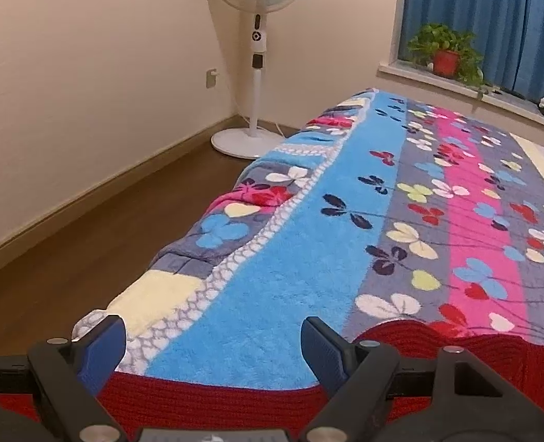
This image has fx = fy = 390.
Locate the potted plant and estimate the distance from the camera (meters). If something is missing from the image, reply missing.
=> column 447, row 54, 1.728 meters
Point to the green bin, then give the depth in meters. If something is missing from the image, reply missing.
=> missing
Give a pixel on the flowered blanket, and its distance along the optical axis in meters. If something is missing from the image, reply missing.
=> column 382, row 220, 0.510 meters
